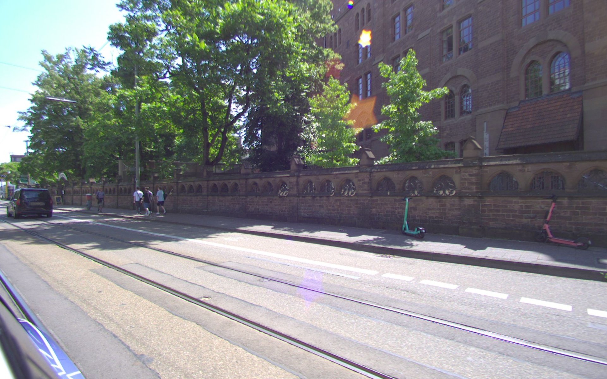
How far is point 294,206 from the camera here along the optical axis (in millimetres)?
13696

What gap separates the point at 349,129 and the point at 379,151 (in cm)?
1323

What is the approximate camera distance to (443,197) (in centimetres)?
972

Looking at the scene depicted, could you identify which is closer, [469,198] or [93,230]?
[469,198]

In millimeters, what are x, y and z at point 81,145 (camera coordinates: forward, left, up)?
(44968, 30937, 6010)

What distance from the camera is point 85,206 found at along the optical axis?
33.3 meters

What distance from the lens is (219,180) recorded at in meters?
17.5

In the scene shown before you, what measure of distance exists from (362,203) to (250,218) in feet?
21.1

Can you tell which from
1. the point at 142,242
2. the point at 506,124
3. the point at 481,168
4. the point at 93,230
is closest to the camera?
the point at 481,168

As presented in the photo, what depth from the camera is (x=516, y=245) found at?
7.71 metres

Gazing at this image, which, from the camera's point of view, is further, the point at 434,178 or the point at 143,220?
the point at 143,220

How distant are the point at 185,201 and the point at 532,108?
20206 millimetres

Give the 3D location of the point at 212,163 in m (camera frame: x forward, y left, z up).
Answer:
(21.71, 5.93, 1.66)

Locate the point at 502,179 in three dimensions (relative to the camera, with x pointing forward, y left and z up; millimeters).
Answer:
(8898, -5746, 236)

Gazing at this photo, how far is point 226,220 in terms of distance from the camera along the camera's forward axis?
52.4ft

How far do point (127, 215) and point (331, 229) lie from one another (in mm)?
17113

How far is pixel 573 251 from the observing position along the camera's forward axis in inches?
271

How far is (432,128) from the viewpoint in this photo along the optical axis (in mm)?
11034

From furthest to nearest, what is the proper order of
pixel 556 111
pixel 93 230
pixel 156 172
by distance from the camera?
pixel 156 172 → pixel 556 111 → pixel 93 230

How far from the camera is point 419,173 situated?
10248 millimetres

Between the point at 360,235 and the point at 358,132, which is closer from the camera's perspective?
the point at 360,235

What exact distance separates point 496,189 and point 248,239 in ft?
25.1

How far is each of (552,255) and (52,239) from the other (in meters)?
14.6
